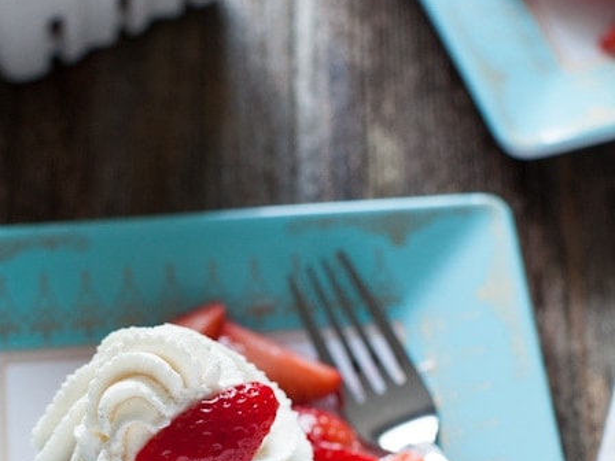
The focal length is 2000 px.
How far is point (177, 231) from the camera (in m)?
0.49
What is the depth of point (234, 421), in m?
0.42
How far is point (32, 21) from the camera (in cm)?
52.0
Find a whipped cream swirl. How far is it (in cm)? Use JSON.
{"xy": [129, 420], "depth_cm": 42.8}
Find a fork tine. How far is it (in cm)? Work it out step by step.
Position in the image: (349, 336)
Opposite edges: (323, 262), (374, 393)
Span in pixels = sqrt((374 - 323)^2 + (393 - 262)^2) = 141 px
Real span ≈ 3.4 cm
Distance = focal length * real span / span in pixels = 2000 * 3.4 / 141 = 48.2 cm
